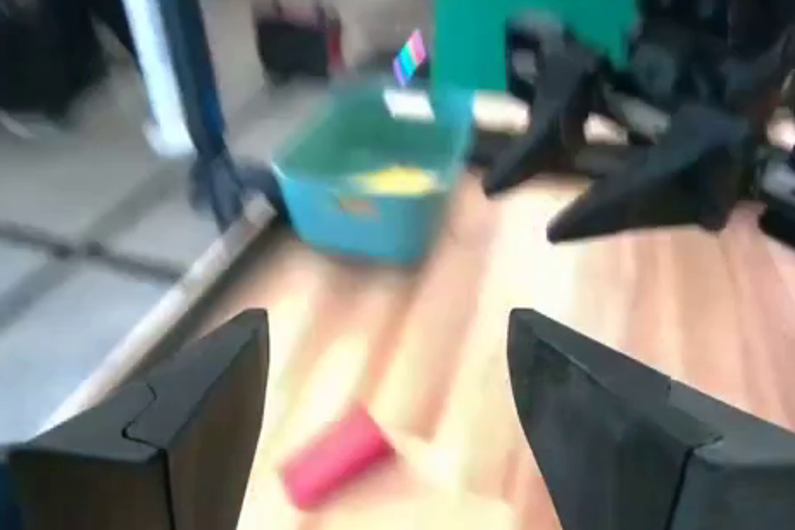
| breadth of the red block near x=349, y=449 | 3 centimetres |
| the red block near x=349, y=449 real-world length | 6 centimetres |
